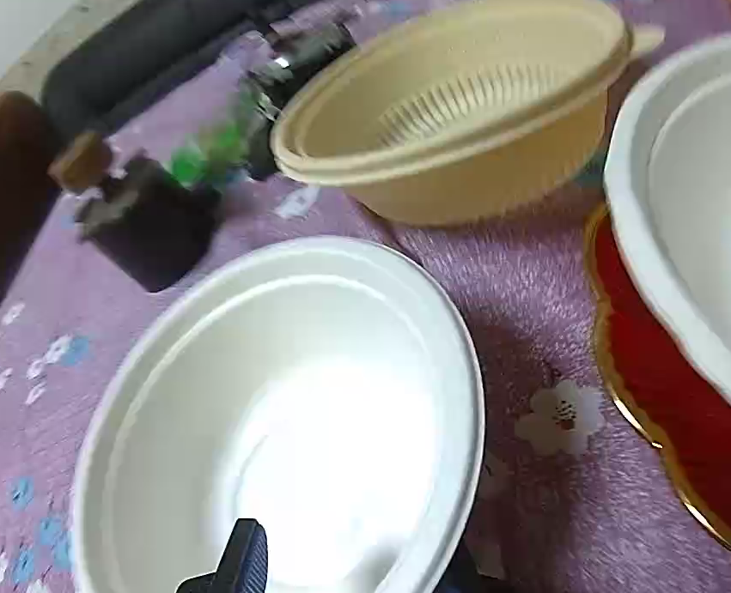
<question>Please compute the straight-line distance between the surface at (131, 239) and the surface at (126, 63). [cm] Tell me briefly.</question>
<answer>I'd say 124.7 cm.</answer>
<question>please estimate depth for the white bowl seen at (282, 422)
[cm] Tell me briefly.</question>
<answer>About 17.2 cm from the camera.</answer>
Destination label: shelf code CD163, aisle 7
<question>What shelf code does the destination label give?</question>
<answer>The shelf code on the label is CD163.</answer>
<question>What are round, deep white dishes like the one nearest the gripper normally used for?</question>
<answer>They are normally used for holding or serving food.</answer>
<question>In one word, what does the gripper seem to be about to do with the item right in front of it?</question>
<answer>Grasping</answer>
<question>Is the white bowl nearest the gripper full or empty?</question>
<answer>It is empty</answer>
